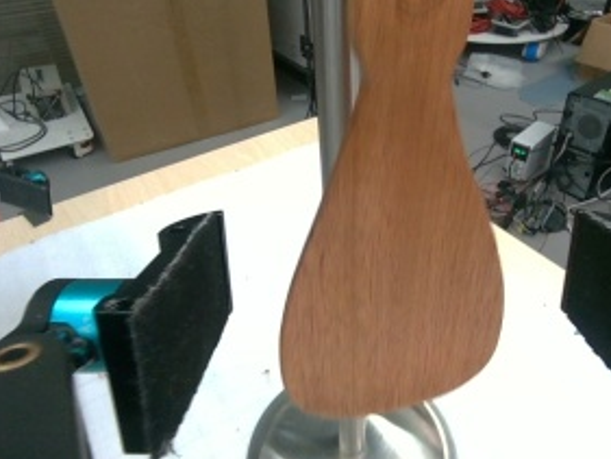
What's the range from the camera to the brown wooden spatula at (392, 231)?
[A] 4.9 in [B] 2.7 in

A

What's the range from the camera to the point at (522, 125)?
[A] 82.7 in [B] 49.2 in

A

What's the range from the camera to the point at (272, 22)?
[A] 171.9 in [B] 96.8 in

B

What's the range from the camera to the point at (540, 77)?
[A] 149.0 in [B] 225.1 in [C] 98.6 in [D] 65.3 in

C

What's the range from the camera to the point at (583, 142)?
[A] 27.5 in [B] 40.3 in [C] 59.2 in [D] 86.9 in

C

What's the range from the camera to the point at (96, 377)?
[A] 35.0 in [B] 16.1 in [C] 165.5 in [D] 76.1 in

B

